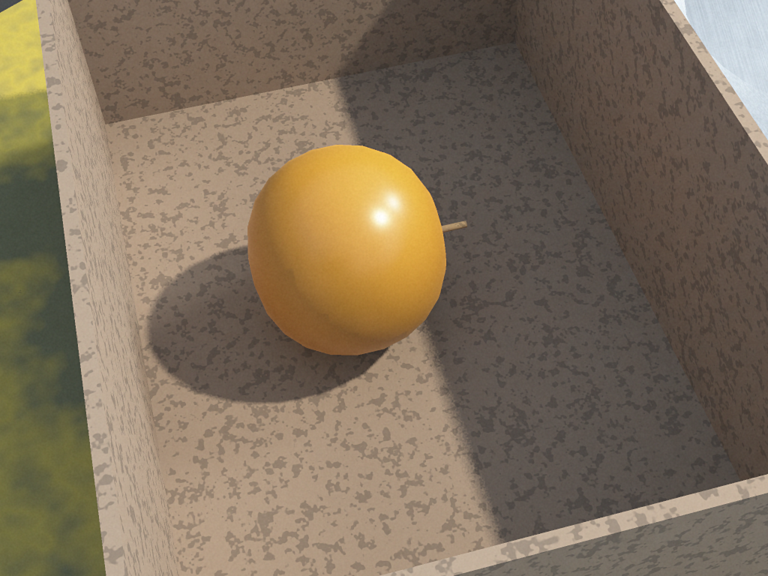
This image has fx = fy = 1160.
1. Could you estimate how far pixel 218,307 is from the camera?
around 45.1 cm
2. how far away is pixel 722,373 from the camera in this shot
around 39.2 cm
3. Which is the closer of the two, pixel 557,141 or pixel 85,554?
pixel 85,554
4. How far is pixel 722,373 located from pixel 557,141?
around 14.8 cm
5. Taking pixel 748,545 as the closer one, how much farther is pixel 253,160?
around 21.2 cm
